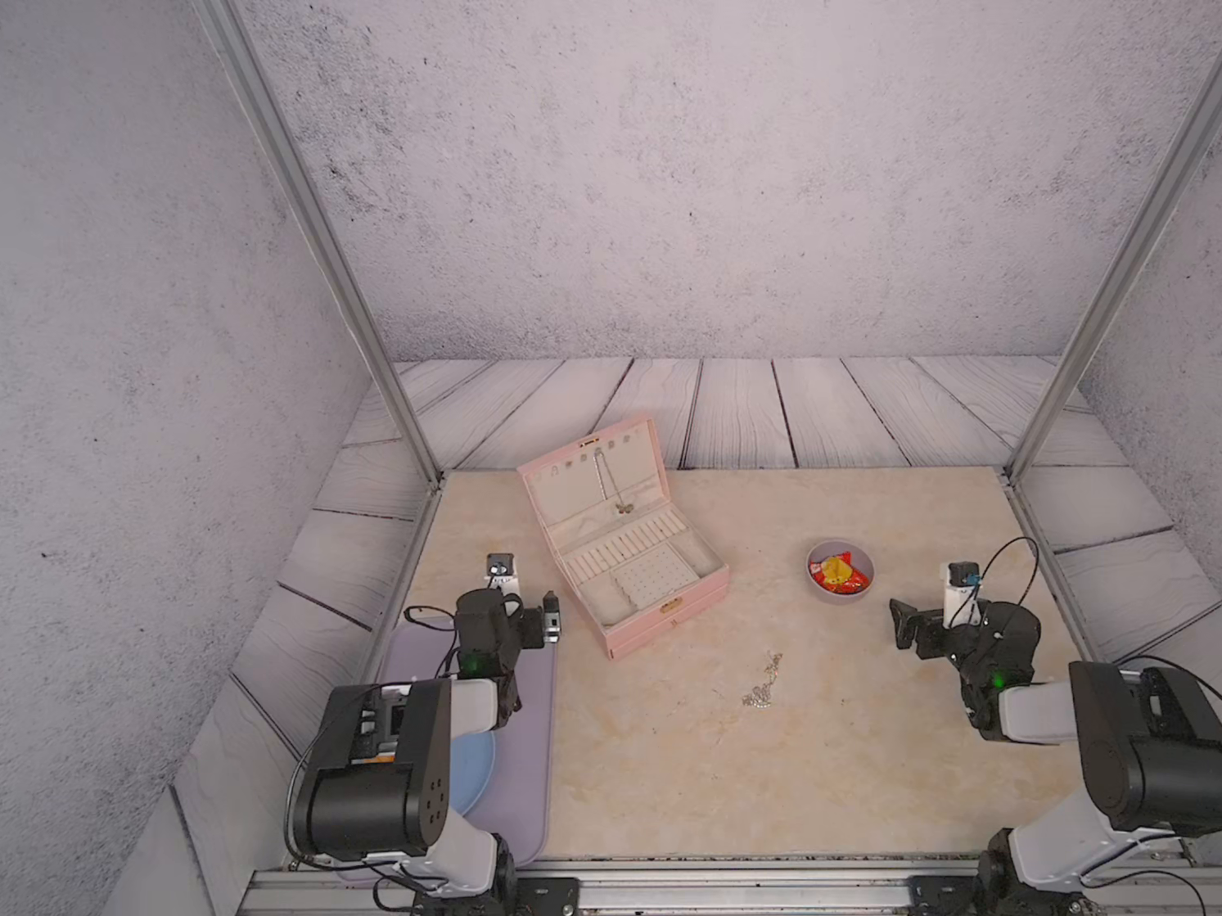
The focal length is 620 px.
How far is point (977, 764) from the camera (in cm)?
86.1
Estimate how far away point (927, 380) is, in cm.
111.3
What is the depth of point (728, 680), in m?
0.947
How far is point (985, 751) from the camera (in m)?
0.869
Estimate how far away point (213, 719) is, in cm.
70.1
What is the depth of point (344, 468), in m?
0.970
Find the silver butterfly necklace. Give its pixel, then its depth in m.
(599, 455), 0.978 m
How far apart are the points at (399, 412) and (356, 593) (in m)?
0.335
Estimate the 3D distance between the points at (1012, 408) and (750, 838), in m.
0.891
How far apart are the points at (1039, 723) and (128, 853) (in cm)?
91.1
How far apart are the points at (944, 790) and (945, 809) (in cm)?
2.4
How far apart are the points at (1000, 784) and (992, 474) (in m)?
0.626
